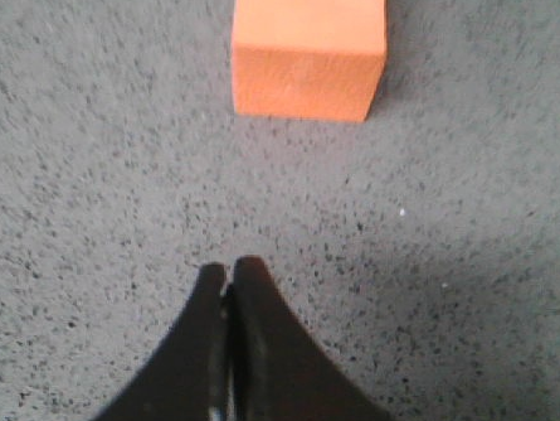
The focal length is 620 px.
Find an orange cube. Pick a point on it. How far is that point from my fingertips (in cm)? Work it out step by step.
Where the fingertips would meet: pixel (245, 309), depth ≈ 11.7 cm
Orange cube: pixel (307, 34), depth ≈ 23.1 cm
Ahead = object depth − fingertip depth = 23.1 − 11.7 = 11.4 cm
Right of the fingertips ≈ 2.6 cm
Down from the fingertips ≈ -7.1 cm
Total distance = √(ahead² + right² + down²) = √(11.4² + 2.6² + (-7.1)²) = 13.7 cm
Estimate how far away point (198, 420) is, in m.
0.067
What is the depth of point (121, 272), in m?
0.254
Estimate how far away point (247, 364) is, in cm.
9.0
